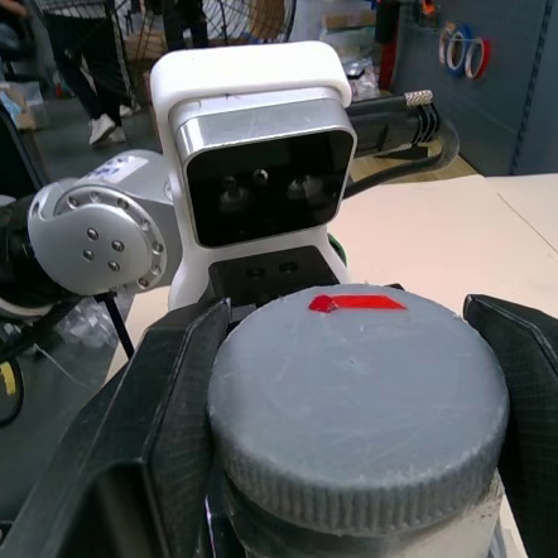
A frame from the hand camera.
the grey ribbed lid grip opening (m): 0.044
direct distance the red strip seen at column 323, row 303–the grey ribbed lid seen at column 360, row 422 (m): 0.029
